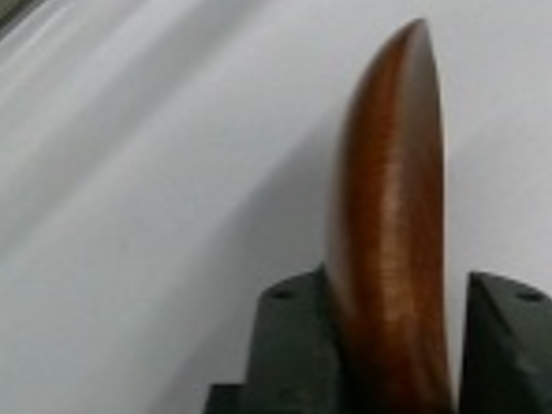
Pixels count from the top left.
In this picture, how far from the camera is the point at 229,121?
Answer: 13.7 centimetres
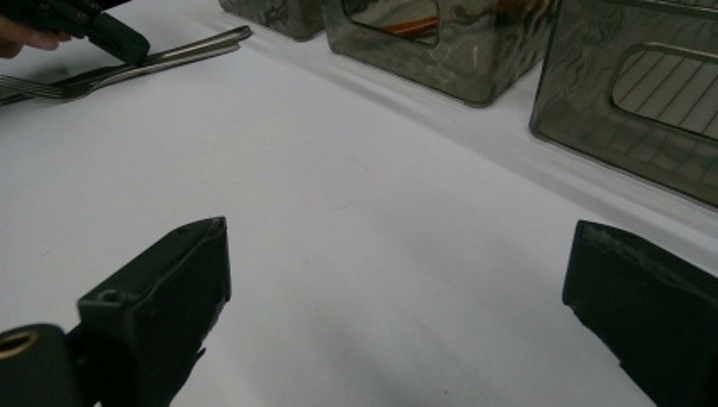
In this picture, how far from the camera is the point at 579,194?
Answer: 17.5 centimetres
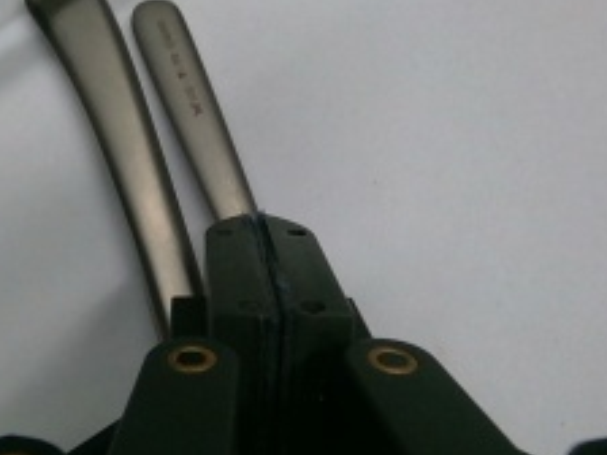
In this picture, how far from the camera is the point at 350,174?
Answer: 14.0 centimetres
